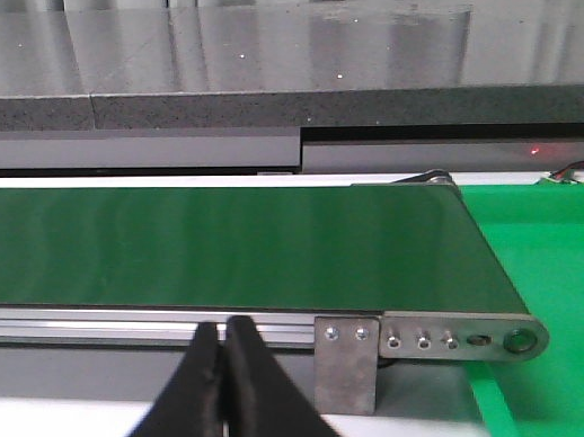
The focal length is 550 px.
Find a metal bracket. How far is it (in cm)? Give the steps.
Pixel: (344, 338)
Endpoints: (316, 364), (377, 364)
Span in the image = 377 - 316 = 61 px
True span ≈ 3.2 cm
Depth = focal length × true span / span in the image = 550 × 3.2 / 61 = 28.9 cm
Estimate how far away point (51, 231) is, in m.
0.39
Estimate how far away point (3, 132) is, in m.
0.63
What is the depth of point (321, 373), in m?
0.31
